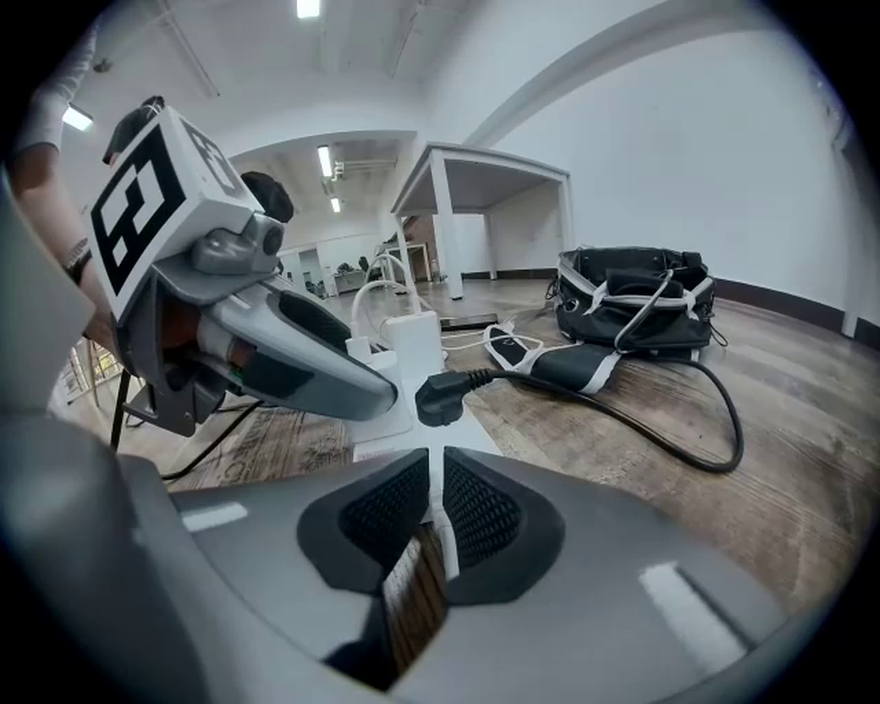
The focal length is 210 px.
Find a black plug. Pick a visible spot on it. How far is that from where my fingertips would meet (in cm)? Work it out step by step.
Where the fingertips would meet: pixel (425, 445), depth: about 10.7 cm
Black plug: pixel (442, 395), depth: about 14.1 cm
Forward = object depth - fingertip depth = 14.1 - 10.7 = 3.4 cm
Right of the fingertips: about 1.0 cm
Down from the fingertips: about -2.0 cm
Total distance = sqrt(forward^2 + right^2 + down^2) = sqrt(3.4^2 + 1.0^2 + (-2.0)^2) = 4.1 cm
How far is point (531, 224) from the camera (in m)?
1.483
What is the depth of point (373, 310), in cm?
116.3
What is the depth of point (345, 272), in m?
5.645
